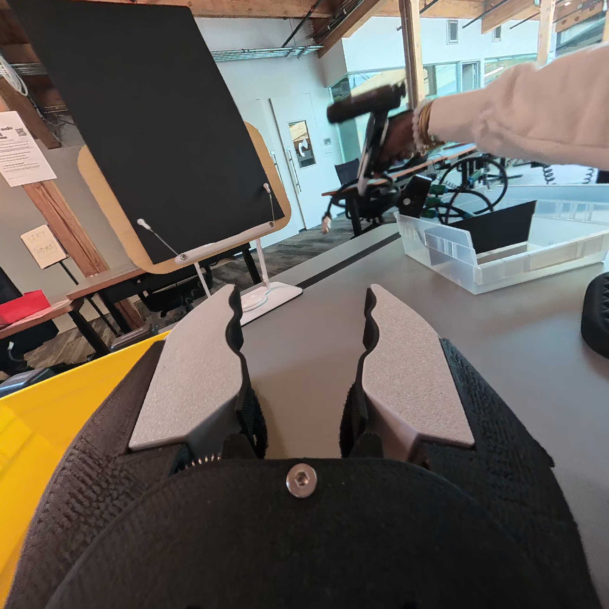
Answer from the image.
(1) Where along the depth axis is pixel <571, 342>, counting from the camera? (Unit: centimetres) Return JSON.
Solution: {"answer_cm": 26.3}
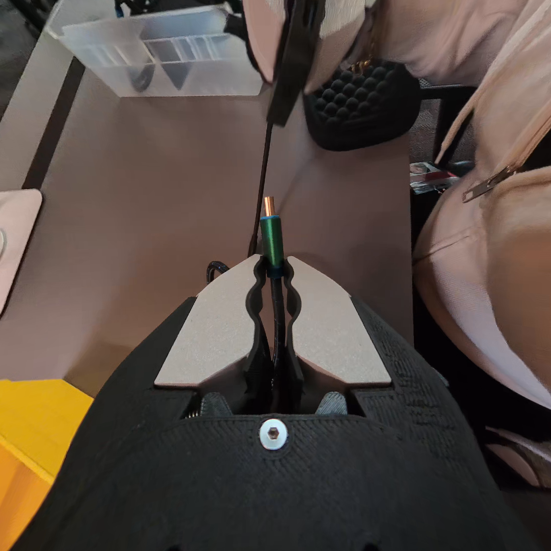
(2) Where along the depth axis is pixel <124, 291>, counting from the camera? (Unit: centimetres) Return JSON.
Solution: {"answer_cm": 29.9}
